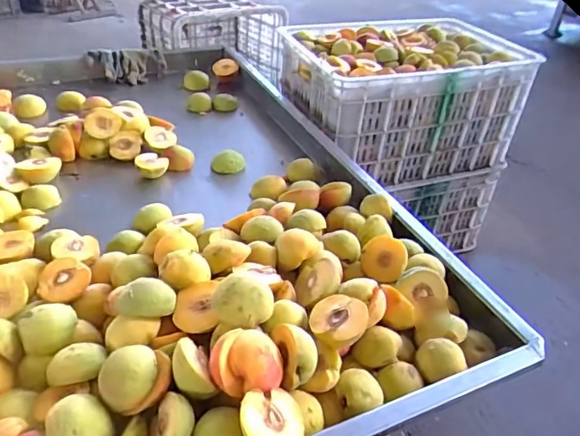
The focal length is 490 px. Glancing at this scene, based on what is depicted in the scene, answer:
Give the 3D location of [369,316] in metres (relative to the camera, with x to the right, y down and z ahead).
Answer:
(0.086, 0.106, 0.529)

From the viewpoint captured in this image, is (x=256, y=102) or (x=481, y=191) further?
(x=481, y=191)

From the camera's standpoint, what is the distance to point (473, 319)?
659 mm

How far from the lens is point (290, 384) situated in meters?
0.464

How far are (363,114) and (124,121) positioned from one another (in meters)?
0.491

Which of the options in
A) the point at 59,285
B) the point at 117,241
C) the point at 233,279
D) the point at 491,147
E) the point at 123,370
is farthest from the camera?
the point at 491,147

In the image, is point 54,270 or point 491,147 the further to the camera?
point 491,147

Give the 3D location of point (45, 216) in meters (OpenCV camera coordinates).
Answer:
(-0.379, -0.002, 0.760)

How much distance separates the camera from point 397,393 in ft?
1.691

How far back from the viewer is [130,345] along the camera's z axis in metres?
0.490

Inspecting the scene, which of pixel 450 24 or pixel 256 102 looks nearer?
pixel 256 102

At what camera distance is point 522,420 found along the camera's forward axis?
1.018 meters

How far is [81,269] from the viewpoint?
598 mm

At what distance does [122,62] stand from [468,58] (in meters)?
0.892

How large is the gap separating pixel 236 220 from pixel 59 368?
338 mm

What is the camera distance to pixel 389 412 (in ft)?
1.524

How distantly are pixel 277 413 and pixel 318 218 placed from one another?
1.088 feet

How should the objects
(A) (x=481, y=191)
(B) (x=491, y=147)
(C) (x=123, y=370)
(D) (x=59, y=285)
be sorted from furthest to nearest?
(A) (x=481, y=191)
(B) (x=491, y=147)
(D) (x=59, y=285)
(C) (x=123, y=370)

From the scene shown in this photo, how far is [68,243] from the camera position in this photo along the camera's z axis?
0.665 m

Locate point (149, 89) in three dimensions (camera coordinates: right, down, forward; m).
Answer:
(-0.373, -0.342, 1.302)

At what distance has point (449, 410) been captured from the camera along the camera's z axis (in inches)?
39.96

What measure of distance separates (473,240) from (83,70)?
49.86 inches

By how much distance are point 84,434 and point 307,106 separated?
90.1 cm
